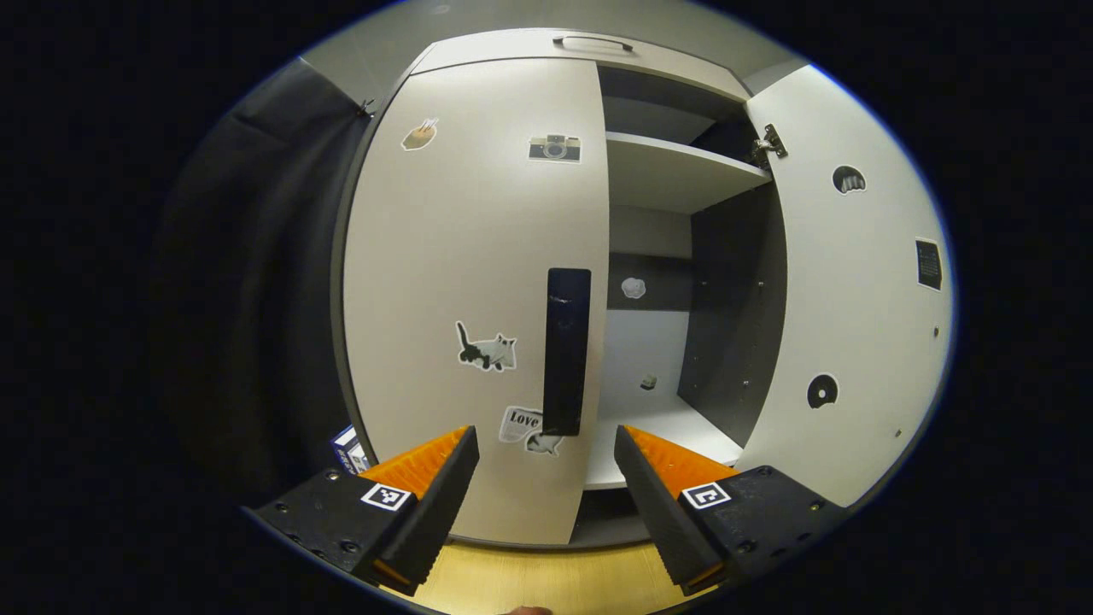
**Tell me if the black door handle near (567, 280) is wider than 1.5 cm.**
Yes

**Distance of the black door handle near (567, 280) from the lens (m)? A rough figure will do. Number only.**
0.18

